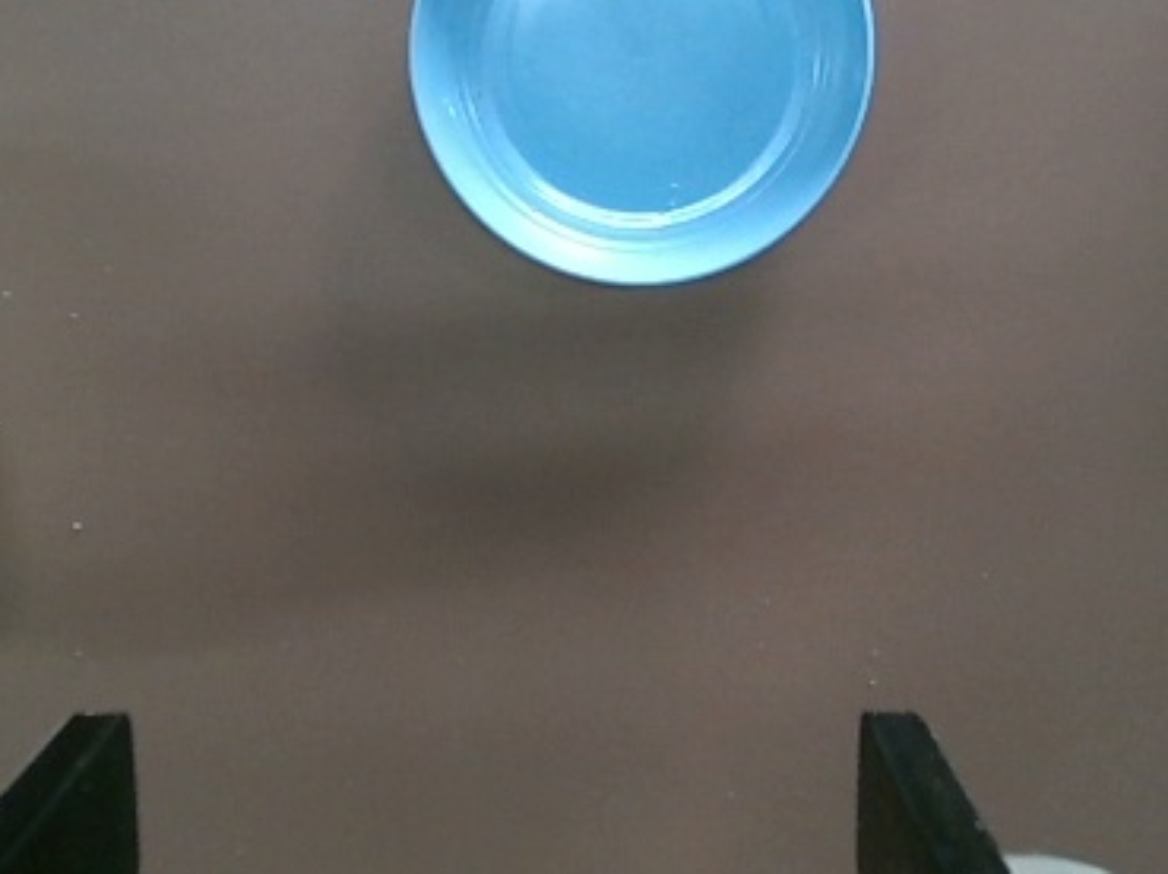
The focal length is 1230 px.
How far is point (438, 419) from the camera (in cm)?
58.1
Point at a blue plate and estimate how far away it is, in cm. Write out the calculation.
Position in the image: (644, 7)
Opposite edges: (413, 50), (872, 50)
Size in pixels = 872 - 413 = 459 px
Actual size ≈ 19.6 cm
Distance from the camera = focal length × actual size / size in pixels = 1230 × 19.6 / 459 = 52.5 cm
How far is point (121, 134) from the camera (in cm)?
55.6
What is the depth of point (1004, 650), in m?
0.602
